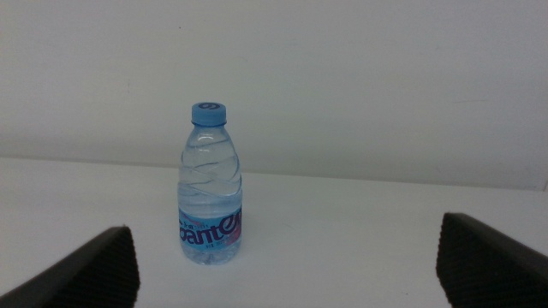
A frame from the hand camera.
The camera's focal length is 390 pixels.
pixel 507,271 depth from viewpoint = 9 centimetres.
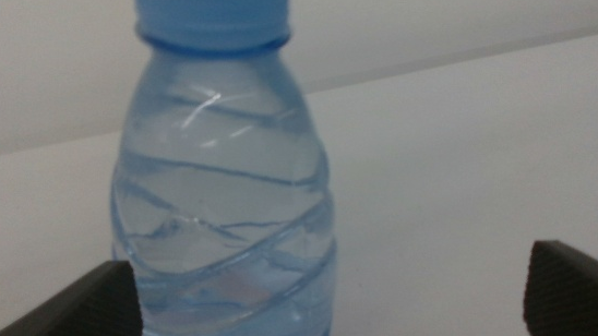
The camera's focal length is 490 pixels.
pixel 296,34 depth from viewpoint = 42 centimetres.
